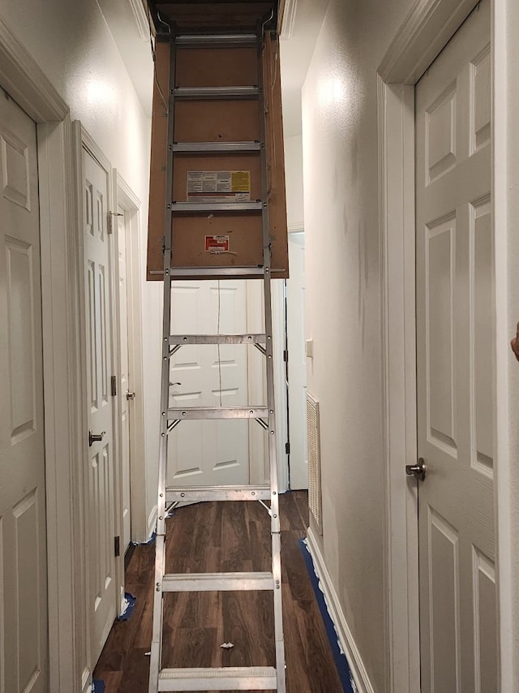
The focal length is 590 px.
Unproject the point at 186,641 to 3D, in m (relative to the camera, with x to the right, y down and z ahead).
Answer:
(-0.31, 1.26, 2.54)

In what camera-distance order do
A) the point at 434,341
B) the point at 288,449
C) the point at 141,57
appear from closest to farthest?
1. the point at 434,341
2. the point at 141,57
3. the point at 288,449

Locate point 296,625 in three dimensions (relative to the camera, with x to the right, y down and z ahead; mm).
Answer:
(164, 1241, 2646)

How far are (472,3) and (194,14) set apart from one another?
4.73ft

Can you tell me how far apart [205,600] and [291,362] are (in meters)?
2.22

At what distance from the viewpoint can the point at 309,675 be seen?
226cm

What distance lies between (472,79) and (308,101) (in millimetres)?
2199

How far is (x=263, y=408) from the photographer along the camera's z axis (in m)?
2.08

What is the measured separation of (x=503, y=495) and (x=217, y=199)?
1664 millimetres

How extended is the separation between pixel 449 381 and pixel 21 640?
145cm

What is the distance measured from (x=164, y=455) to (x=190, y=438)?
8.28 feet

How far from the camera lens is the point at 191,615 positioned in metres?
2.79

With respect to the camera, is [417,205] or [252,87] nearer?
[417,205]

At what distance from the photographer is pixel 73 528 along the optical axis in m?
2.05

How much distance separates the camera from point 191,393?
14.9 ft

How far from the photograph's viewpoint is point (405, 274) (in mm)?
1690

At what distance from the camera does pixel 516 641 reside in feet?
2.96

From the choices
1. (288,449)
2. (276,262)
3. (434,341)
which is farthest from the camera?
(288,449)

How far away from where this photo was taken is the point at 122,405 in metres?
3.42

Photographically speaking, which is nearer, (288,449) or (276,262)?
(276,262)

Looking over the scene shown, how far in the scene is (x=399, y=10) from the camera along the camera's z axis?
60.1 inches

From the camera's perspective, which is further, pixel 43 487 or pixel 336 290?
pixel 336 290

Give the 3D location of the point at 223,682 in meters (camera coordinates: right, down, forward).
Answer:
(-0.11, 0.99, 1.75)
